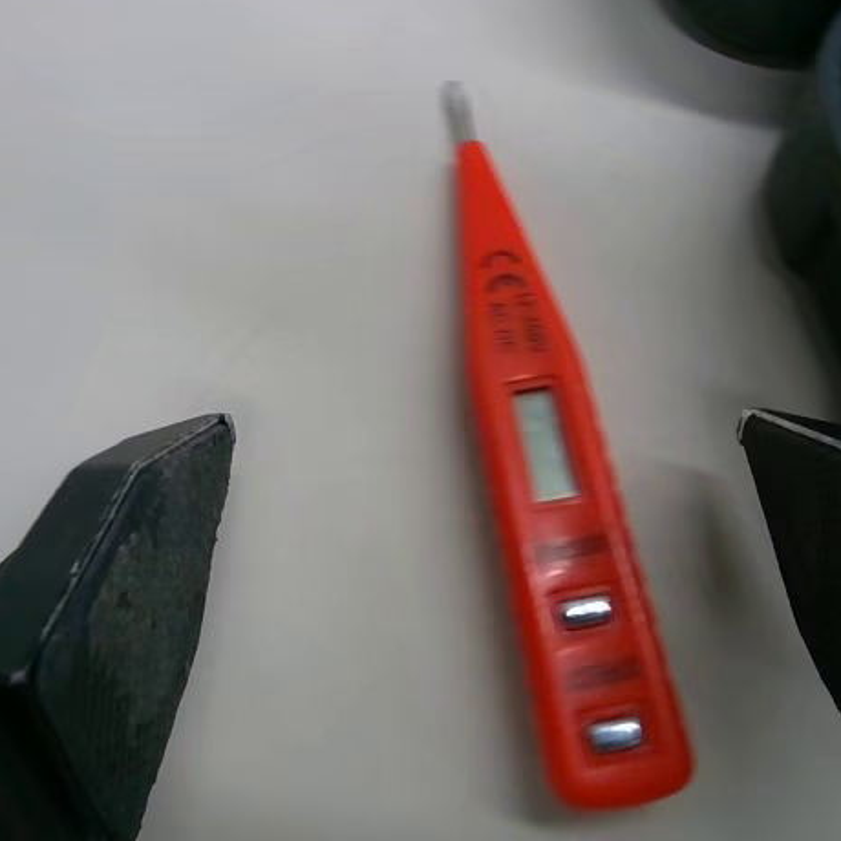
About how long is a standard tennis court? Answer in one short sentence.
A standard tennis court is about 23.8 metres long.
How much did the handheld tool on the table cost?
I can't tell its price from the photo.
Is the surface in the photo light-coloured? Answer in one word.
Yes
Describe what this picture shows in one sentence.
A red voltage tester pen with a small display and two metal contacts lies on a pale surface between two dark gripper fingers, with some dark objects at the upper right.
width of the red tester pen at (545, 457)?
0.017 m.
